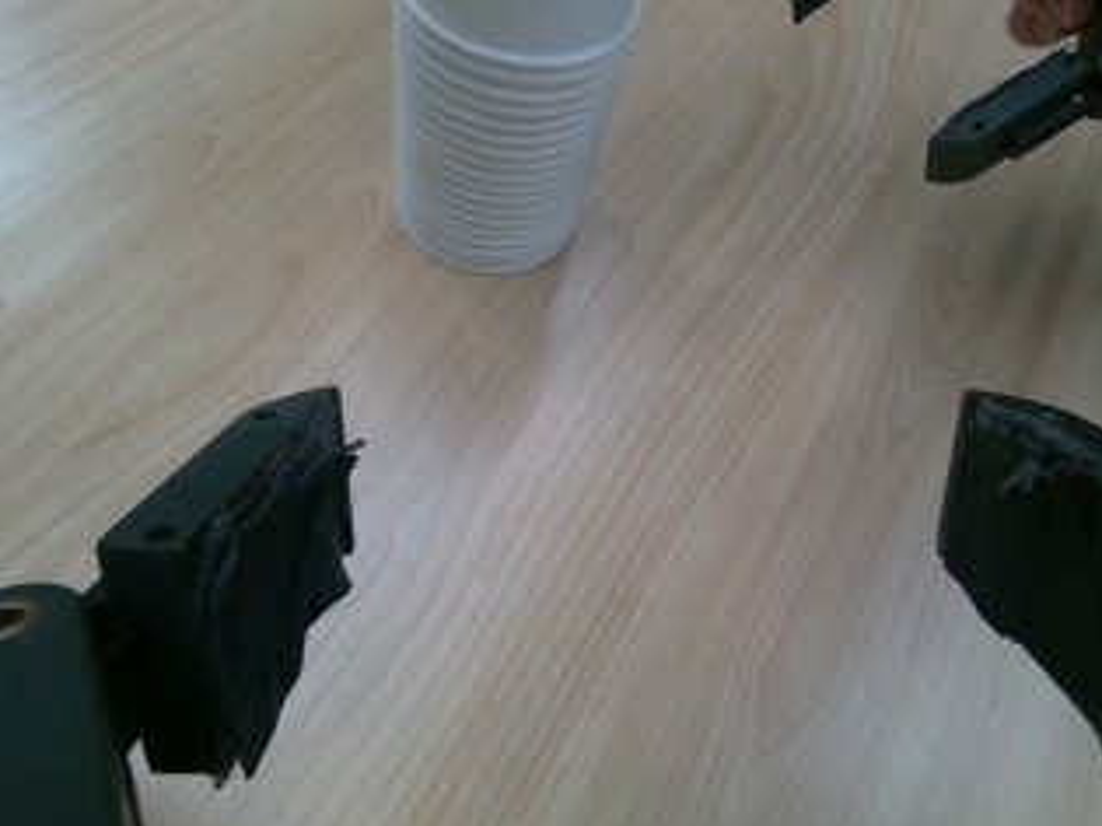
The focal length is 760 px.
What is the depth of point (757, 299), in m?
0.307
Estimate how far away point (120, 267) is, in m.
0.262
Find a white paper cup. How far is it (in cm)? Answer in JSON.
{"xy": [505, 61], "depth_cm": 20.7}
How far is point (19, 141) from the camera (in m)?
0.279
